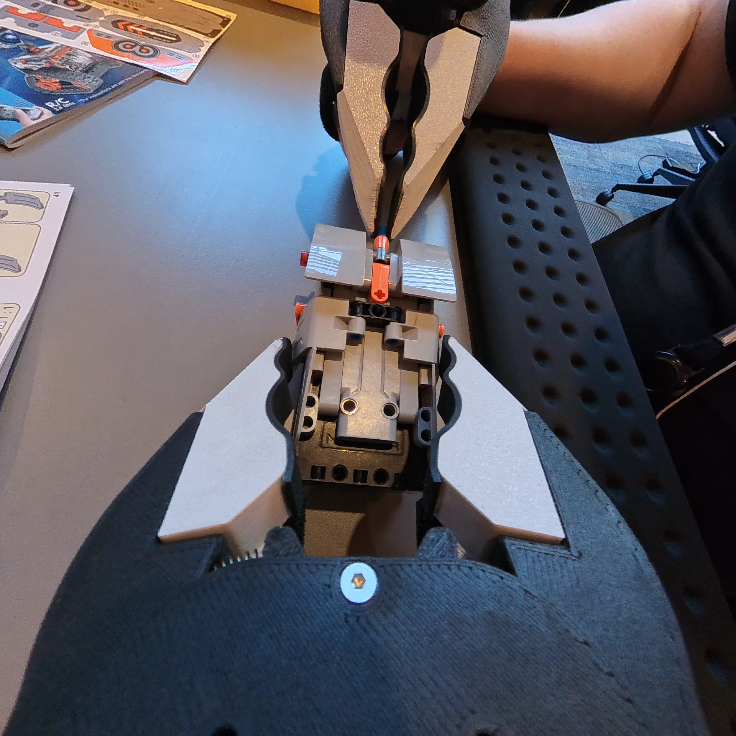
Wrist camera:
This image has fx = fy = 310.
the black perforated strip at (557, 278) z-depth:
20.0 cm
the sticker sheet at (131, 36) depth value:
25.4 cm
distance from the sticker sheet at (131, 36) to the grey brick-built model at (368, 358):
35.5 cm
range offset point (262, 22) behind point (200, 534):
24.4 cm
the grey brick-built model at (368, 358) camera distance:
12.7 cm
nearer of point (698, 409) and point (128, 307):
point (128, 307)
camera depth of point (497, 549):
6.1 cm
